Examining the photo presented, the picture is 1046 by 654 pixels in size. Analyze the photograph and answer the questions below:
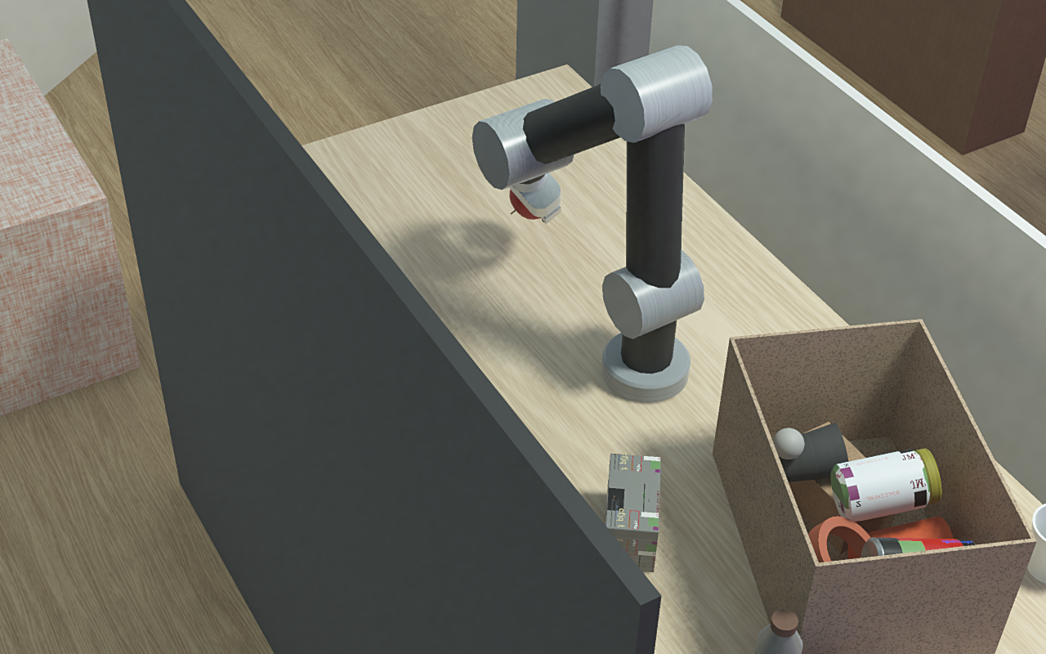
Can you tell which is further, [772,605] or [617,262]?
[617,262]

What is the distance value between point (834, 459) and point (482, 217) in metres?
0.80

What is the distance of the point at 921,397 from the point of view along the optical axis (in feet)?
6.73

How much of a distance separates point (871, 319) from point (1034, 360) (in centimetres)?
37.2

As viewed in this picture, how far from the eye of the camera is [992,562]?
1.77 metres

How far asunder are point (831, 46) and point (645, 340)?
2.27m

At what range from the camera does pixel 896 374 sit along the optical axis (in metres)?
2.09

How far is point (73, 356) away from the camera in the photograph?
10.358ft

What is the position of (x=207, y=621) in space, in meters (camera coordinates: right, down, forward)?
(-0.566, 0.529, 2.791)

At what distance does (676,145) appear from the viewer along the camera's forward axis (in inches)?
78.33

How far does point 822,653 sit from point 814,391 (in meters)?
0.39

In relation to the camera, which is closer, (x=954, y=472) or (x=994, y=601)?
(x=994, y=601)

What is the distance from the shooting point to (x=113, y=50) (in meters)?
2.27

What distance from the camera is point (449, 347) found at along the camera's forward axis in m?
1.46

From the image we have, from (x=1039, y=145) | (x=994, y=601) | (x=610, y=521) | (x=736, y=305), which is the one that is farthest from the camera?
(x=1039, y=145)

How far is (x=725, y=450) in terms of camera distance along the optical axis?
207.9cm

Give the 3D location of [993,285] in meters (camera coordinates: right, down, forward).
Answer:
(0.706, -0.062, 2.331)
